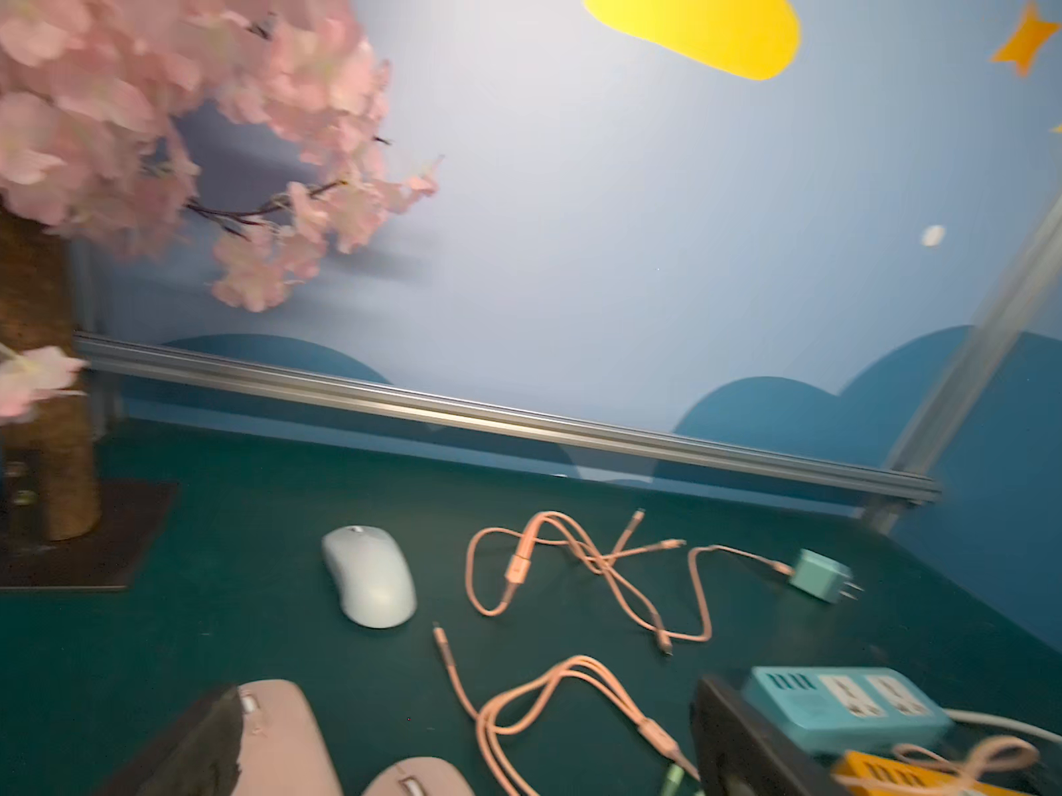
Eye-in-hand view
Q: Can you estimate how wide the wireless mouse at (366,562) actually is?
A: 5 cm
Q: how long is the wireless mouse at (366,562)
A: 9 cm
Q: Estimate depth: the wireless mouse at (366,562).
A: 36 cm
